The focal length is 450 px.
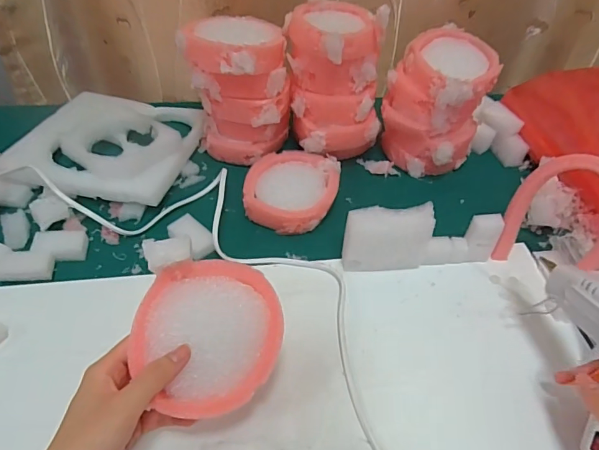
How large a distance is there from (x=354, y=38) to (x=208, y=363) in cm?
33.4

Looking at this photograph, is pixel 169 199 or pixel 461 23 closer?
pixel 169 199

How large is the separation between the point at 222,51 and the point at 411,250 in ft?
0.856

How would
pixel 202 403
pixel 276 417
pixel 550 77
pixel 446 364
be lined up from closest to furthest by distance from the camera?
pixel 202 403
pixel 276 417
pixel 446 364
pixel 550 77

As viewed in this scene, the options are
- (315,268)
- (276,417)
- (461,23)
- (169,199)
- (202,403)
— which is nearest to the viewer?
(202,403)

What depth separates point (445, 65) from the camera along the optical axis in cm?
49.0

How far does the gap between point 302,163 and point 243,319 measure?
0.782 feet

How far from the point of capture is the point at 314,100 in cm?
49.8

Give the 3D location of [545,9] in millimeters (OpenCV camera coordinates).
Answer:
(383, -336, 695)

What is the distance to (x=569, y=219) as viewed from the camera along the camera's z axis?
1.588ft

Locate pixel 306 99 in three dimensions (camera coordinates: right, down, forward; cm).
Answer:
(0.8, -14.0, 49.8)

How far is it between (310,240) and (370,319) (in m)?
0.108

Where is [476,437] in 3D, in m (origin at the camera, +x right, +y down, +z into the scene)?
(0.133, 0.159, 0.335)

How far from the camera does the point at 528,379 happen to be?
363mm

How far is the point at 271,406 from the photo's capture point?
335 millimetres

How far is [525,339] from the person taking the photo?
0.385 meters

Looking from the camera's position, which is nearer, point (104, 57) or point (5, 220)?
point (5, 220)

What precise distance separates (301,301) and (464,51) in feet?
1.092

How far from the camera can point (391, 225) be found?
15.19 inches

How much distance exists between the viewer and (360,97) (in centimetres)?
49.3

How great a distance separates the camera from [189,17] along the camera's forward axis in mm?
542

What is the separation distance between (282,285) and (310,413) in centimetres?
10.9

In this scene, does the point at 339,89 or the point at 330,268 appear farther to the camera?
the point at 339,89
